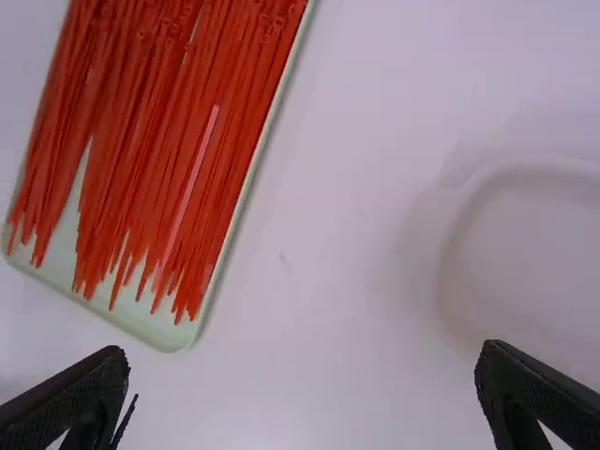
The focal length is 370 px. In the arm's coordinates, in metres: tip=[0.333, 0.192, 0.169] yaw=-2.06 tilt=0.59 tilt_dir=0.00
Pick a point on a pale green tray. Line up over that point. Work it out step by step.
Pale green tray: pixel (155, 328)
Where the gripper would land: (383, 288)
Gap right in the image ≈ -0.212 m
Gap up in the image ≈ -0.043 m
Image right, in the arm's axes = (cos(yaw), sin(yaw)) = (cos(-2.06), sin(-2.06)) = (-0.470, -0.883)
Image up, in the arm's axes = (-sin(yaw), cos(yaw)) = (0.883, -0.470)
Move = gap right × image right + gap up × image up = -0.212 × (-0.470, -0.883) + (-0.043) × (0.883, -0.470) = (0.062, 0.207) m
New position = tip + move = (0.333, 0.192) + (0.062, 0.207) = (0.395, 0.399) m
Length of the move = √(0.062² + 0.207²) = 0.216 m
Lined up to begin with (within 0.02 m)? 0.216 ≥ 0.02, so no
